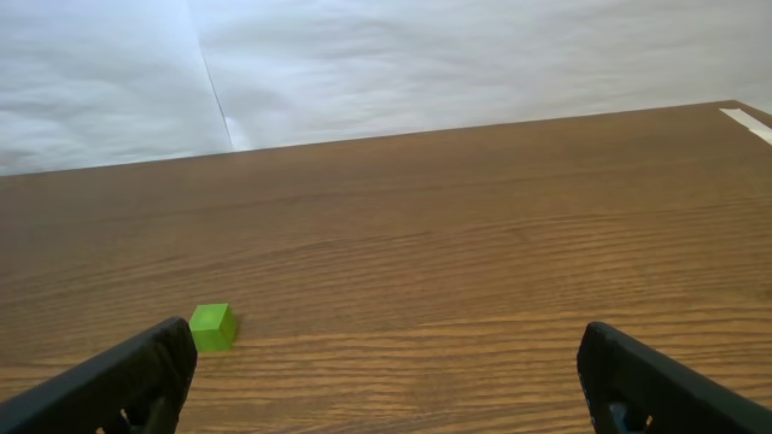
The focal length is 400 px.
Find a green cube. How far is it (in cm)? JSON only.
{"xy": [212, 321], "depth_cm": 29.9}
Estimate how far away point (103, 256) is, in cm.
42.8
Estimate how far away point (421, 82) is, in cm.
57.7
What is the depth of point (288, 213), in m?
0.462
